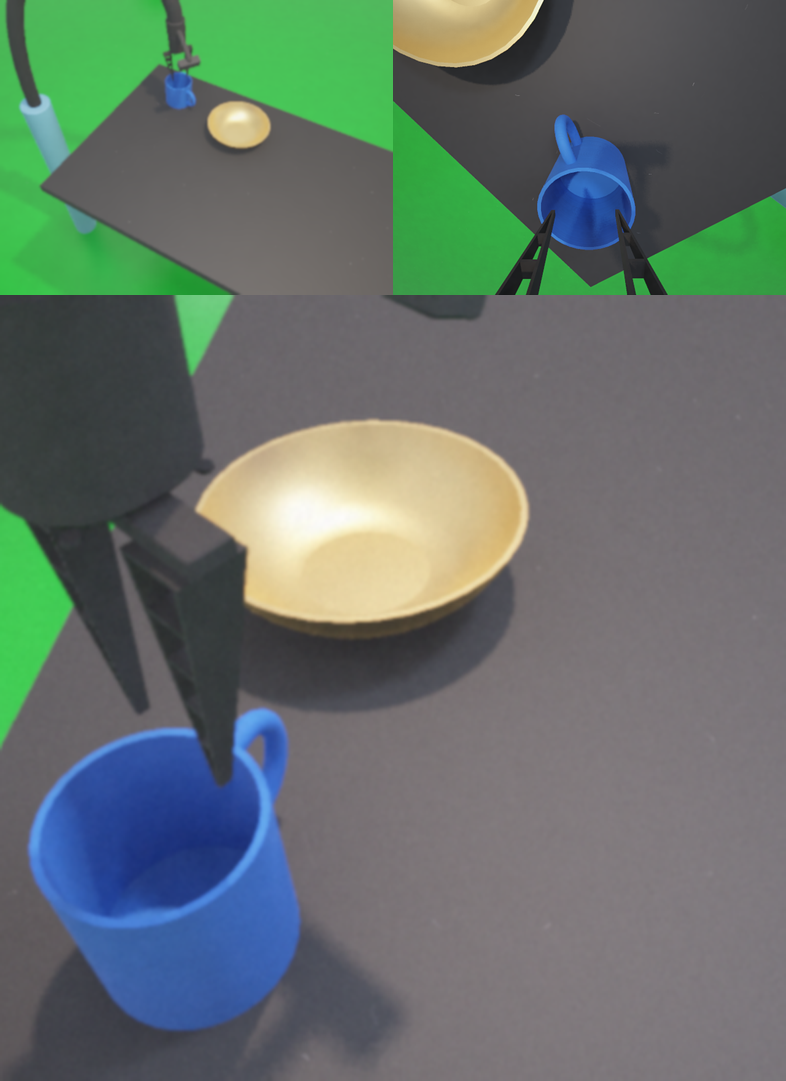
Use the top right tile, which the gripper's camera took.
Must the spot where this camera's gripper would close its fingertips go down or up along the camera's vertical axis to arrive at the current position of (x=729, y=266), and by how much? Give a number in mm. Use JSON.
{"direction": "down", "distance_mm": 679}

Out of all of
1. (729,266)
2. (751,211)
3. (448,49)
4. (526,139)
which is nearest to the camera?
(448,49)

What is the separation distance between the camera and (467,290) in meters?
1.496

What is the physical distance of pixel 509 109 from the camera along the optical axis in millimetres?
229

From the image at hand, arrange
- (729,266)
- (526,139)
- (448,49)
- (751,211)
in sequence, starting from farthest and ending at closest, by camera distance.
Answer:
1. (729,266)
2. (751,211)
3. (526,139)
4. (448,49)

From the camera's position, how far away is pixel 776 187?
9.52 inches

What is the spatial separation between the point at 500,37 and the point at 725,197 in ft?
0.967

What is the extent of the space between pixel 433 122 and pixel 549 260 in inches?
52.80

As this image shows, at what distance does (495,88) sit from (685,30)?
196 mm

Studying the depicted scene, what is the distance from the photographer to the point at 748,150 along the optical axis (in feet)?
0.750

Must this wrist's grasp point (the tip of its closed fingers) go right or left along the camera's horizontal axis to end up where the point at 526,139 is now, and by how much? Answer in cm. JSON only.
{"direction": "left", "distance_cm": 7.0}

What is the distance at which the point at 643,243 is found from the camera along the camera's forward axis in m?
0.282

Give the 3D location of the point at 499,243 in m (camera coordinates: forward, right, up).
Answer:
(1.322, -0.570, -0.609)

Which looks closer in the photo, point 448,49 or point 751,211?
point 448,49

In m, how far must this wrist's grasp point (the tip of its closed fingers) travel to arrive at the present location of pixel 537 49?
0.162

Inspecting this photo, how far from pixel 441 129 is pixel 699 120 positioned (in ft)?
0.945

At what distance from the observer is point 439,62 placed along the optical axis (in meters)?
0.171

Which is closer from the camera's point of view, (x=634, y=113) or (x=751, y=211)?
(x=634, y=113)

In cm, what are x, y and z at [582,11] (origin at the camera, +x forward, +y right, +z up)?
(19.3, -0.7, 12.6)

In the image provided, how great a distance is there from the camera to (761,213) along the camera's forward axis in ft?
3.710

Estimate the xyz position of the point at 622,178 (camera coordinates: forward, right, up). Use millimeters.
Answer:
(171, 27, -25)

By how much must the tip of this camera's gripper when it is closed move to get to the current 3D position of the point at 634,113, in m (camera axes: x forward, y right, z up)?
(0.078, 0.051, 0.081)

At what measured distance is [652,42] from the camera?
198 mm

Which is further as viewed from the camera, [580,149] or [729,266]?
[729,266]

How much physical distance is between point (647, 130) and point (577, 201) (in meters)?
0.114

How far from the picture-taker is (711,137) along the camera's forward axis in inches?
8.90

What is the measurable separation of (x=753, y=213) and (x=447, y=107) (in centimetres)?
143.9
